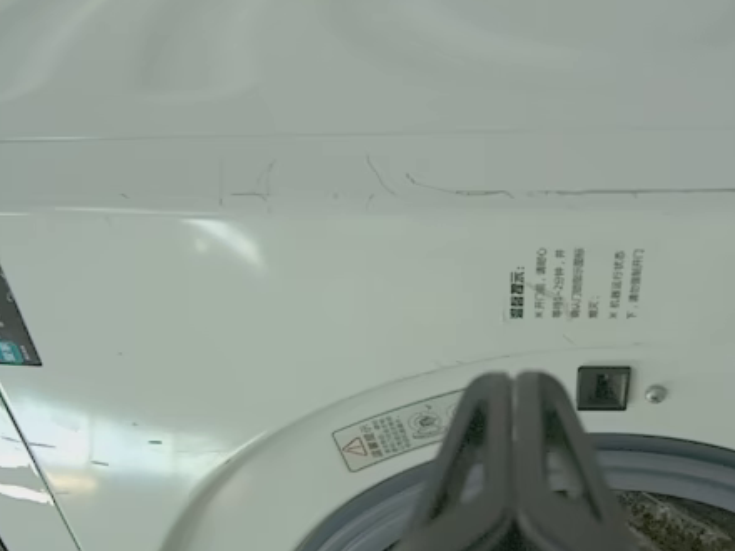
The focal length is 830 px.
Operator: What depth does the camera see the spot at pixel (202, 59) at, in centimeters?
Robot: 41.6cm
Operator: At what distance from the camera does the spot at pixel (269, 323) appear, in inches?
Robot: 12.4in
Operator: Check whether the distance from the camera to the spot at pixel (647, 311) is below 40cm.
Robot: yes
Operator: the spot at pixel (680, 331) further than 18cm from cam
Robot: yes
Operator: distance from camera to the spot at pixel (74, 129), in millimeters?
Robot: 348mm
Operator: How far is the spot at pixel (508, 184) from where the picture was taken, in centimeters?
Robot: 27.8cm
